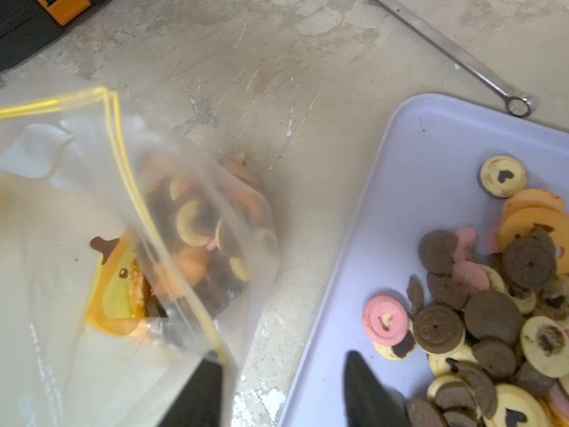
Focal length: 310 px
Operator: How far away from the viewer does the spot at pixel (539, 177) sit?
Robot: 9.3 inches
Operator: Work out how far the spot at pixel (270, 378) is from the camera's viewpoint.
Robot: 9.1 inches
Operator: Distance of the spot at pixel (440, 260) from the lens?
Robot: 8.8 inches
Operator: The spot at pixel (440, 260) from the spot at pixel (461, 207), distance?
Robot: 1.8 inches
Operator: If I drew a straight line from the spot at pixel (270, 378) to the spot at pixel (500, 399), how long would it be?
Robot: 5.6 inches
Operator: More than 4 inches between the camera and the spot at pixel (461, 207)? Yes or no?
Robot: Yes
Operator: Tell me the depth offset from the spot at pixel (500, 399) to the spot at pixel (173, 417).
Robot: -4.6 inches
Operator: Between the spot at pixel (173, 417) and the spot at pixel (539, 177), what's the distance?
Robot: 11.0 inches
